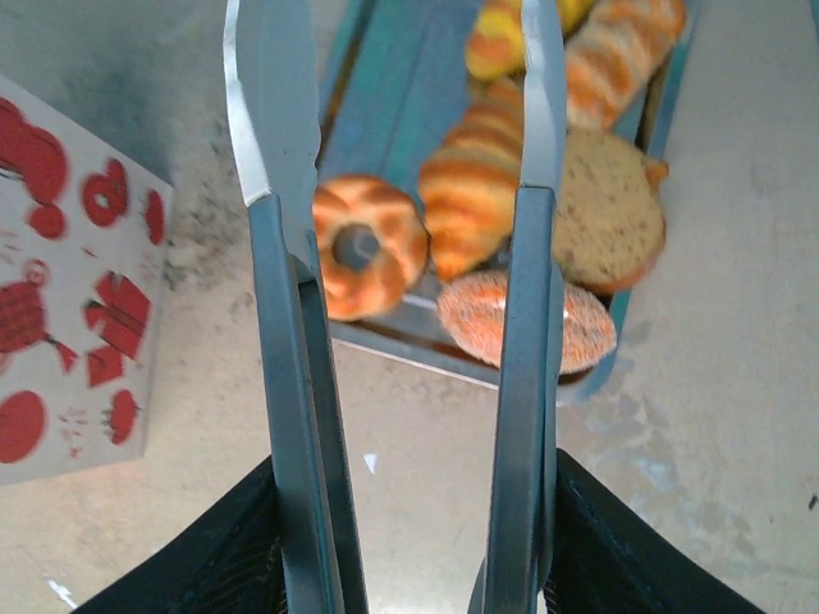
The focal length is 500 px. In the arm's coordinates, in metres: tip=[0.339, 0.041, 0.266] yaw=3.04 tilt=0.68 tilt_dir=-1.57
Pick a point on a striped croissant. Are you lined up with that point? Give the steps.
Striped croissant: at (471, 192)
Going straight down, the gripper lands at: (451, 420)
Offset right in the image ≈ 0.017 m
Offset up in the image ≈ 0.145 m
Image right, in the arm's axes = (cos(yaw), sin(yaw)) = (cos(3.04), sin(3.04)) = (-0.995, 0.101)
Image up, in the arm's axes = (-sin(yaw), cos(yaw)) = (-0.101, -0.995)
Move = offset right · image right + offset up · image up = 0.017 · (-0.995, 0.101) + 0.145 · (-0.101, -0.995) = (-0.032, -0.143) m
Goal = tip + move = (0.339, 0.041) + (-0.032, -0.143) = (0.307, -0.102) m
Distance to move = √((-0.032)² + (-0.143)²) = 0.147 m
Lined up (within 0.02 m)? 0.147 ≥ 0.02, so no
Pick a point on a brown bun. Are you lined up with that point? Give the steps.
Brown bun: at (608, 211)
Going straight down, the gripper lands at: (451, 420)
Offset right in the image ≈ 0.107 m
Offset up in the image ≈ 0.135 m
Image right, in the arm's axes = (cos(yaw), sin(yaw)) = (cos(3.04), sin(3.04)) = (-0.995, 0.101)
Image up, in the arm's axes = (-sin(yaw), cos(yaw)) = (-0.101, -0.995)
Move = offset right · image right + offset up · image up = 0.107 · (-0.995, 0.101) + 0.135 · (-0.101, -0.995) = (-0.120, -0.124) m
Goal = tip + move = (0.339, 0.041) + (-0.120, -0.124) = (0.219, -0.083) m
Distance to move = √((-0.120)² + (-0.124)²) = 0.173 m
Lined up (within 0.02 m)? 0.173 ≥ 0.02, so no
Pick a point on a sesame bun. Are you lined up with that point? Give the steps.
Sesame bun: at (582, 326)
Going straight down, the gripper lands at: (451, 420)
Offset right in the image ≈ 0.081 m
Offset up in the image ≈ 0.056 m
Image right, in the arm's axes = (cos(yaw), sin(yaw)) = (cos(3.04), sin(3.04)) = (-0.995, 0.101)
Image up, in the arm's axes = (-sin(yaw), cos(yaw)) = (-0.101, -0.995)
Move = offset right · image right + offset up · image up = 0.081 · (-0.995, 0.101) + 0.056 · (-0.101, -0.995) = (-0.086, -0.048) m
Goal = tip + move = (0.339, 0.041) + (-0.086, -0.048) = (0.253, -0.007) m
Distance to move = √((-0.086)² + (-0.048)²) = 0.098 m
Lined up (within 0.02 m)? 0.098 ≥ 0.02, so no
